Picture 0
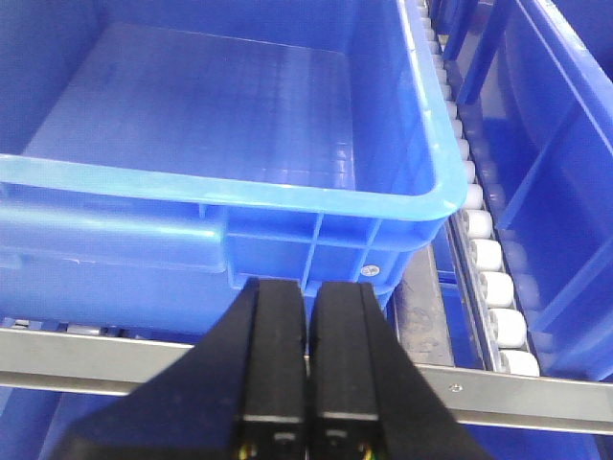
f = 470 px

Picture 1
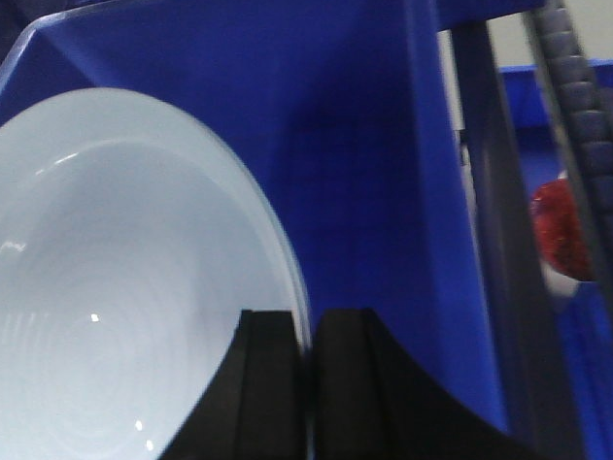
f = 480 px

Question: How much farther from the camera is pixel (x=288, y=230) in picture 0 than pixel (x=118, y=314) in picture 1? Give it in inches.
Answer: 1.9 inches.

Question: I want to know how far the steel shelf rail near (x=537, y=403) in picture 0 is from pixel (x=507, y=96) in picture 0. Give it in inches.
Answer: 10.0 inches.

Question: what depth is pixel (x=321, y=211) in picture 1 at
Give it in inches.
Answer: 17.6 inches.

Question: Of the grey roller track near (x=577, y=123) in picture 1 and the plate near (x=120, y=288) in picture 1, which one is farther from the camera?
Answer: The grey roller track.

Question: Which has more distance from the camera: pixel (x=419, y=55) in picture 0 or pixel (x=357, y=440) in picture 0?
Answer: Pixel (x=419, y=55) in picture 0.

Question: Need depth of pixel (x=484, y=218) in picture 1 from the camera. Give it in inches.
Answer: 14.9 inches.

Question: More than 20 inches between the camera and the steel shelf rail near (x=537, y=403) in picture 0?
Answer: No.

